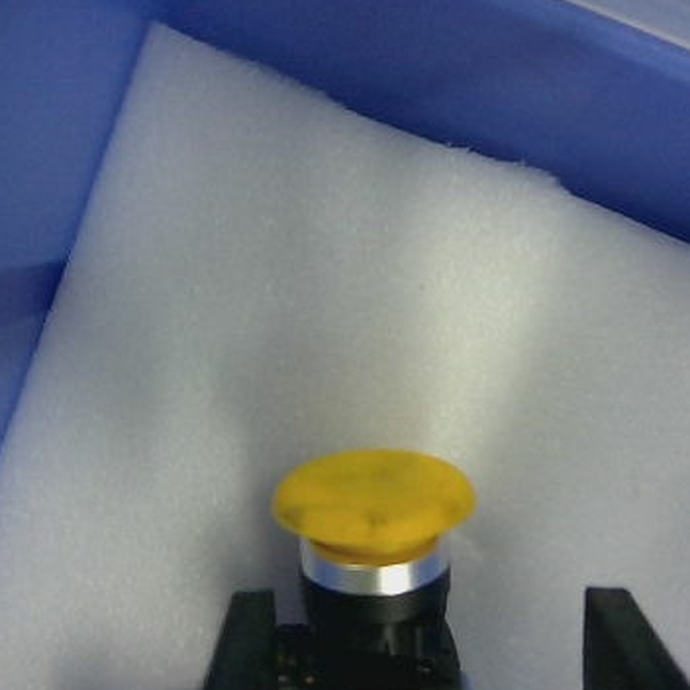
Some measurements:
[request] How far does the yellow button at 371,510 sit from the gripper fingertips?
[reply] 1.0 in.
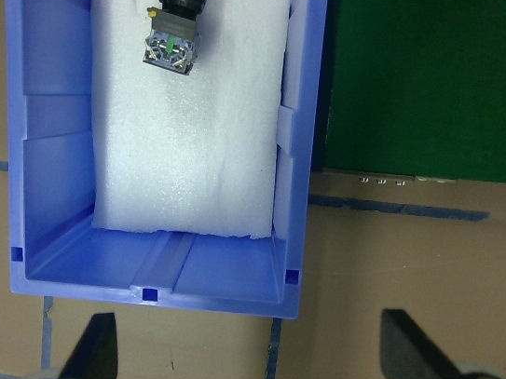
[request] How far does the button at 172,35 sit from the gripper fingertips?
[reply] 9.0 in.
